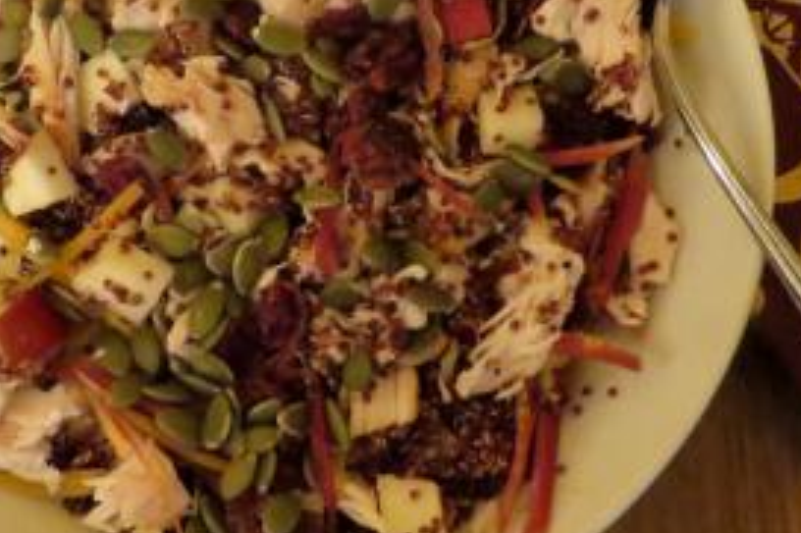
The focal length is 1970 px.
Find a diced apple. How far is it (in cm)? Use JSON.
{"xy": [122, 278], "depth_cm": 46.1}
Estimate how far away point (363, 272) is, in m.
0.463
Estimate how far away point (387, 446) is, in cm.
46.3
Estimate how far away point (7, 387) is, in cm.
45.7
